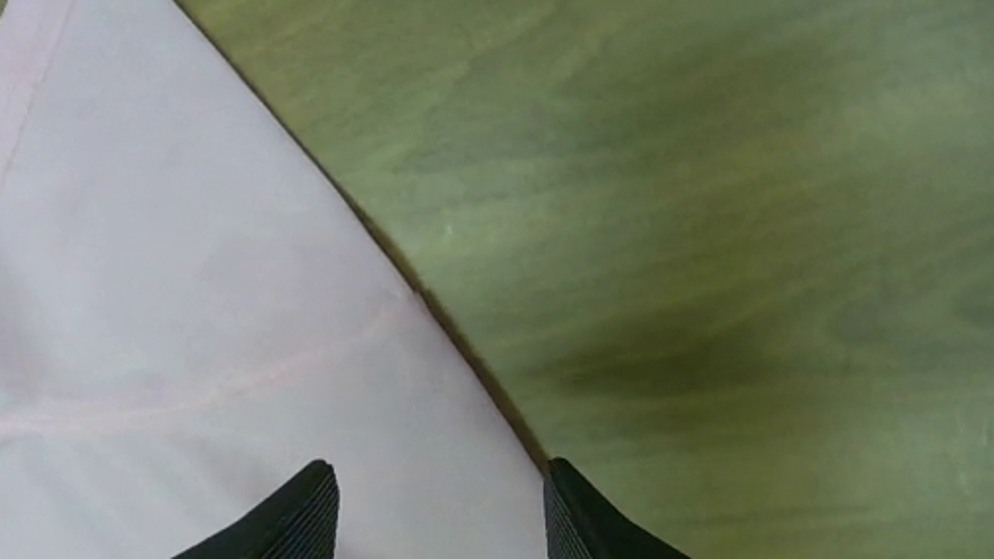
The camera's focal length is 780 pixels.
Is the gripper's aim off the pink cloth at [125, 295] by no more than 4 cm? Nope
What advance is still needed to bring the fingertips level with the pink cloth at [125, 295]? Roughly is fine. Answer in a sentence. Looking down the gripper's axis, the fingertips are behind the pink cloth at [125, 295] by 8 cm.
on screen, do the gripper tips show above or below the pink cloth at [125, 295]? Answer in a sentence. In the image, the gripper tips are below the pink cloth at [125, 295].
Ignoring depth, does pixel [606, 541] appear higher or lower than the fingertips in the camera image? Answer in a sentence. Pixel [606, 541] is lower in the camera image.
